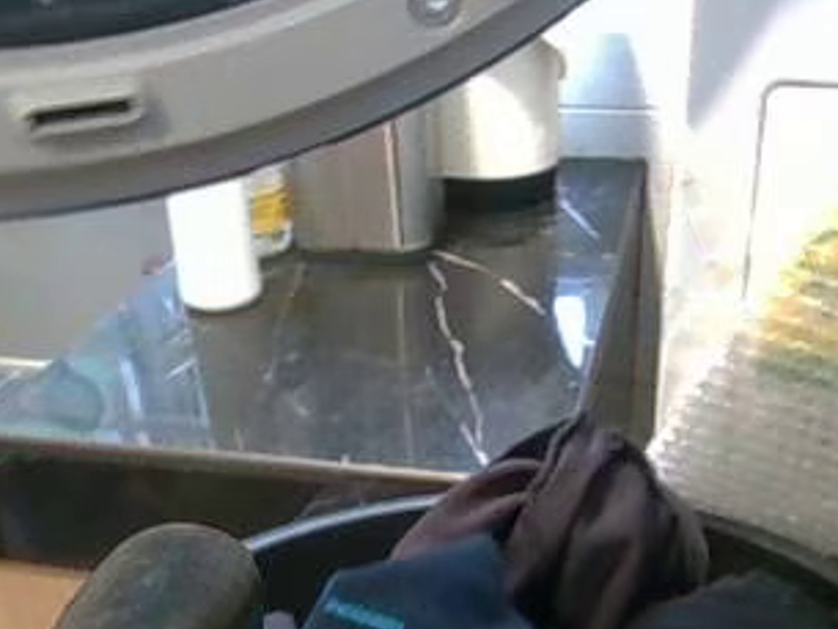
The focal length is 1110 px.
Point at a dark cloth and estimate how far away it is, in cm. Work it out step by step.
Position in the image: (600, 542)
Edges: (486, 467), (622, 626)
Apparent span = sqrt((622 - 486)^2 + (626 - 467)^2) = 209 px
True span ≈ 6.6 cm
Depth = focal length * true span / apparent span = 1110 * 6.6 / 209 = 35.1 cm
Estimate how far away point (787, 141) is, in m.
0.314
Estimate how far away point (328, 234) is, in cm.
78.7
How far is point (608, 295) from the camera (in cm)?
73.0
